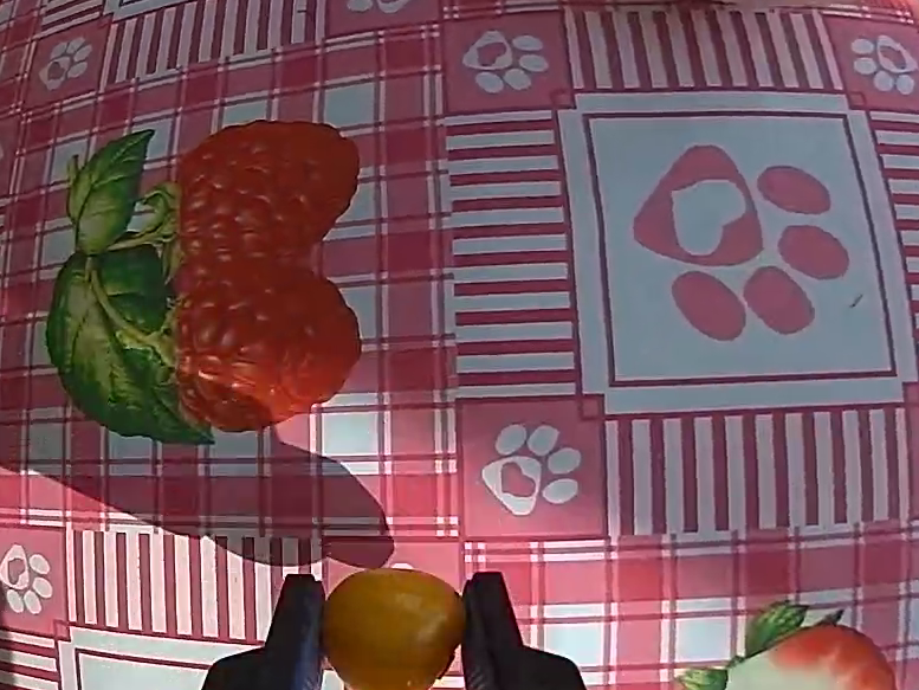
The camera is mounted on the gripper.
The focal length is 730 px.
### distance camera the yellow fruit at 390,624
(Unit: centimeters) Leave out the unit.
11.4

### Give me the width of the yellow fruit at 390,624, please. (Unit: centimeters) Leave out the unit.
2.3

